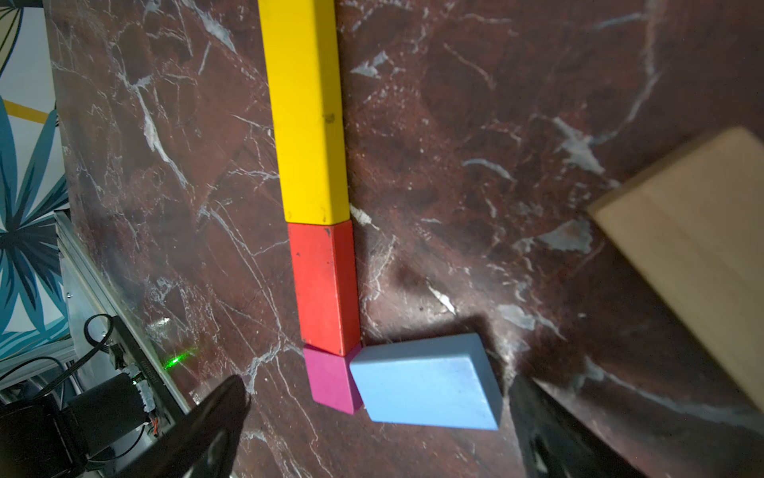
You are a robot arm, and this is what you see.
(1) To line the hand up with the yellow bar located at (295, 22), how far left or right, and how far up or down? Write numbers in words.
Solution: left by one inch, up by four inches
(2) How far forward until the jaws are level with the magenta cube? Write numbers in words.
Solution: one inch
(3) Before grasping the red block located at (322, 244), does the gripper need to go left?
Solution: yes
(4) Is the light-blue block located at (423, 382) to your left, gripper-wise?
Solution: no
